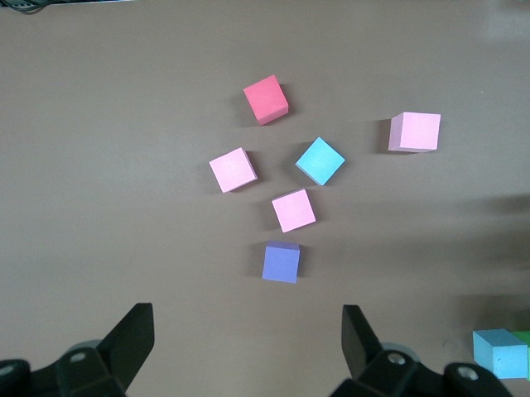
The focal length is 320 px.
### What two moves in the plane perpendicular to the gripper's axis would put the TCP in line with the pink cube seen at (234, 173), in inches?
Left: 1.9 inches and up: 3.1 inches.

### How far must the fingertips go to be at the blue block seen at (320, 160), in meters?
Approximately 0.426 meters.

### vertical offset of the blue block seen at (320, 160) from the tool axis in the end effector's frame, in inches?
Up: 3.9 inches.

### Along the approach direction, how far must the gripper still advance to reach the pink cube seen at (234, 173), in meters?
Approximately 0.410 meters.

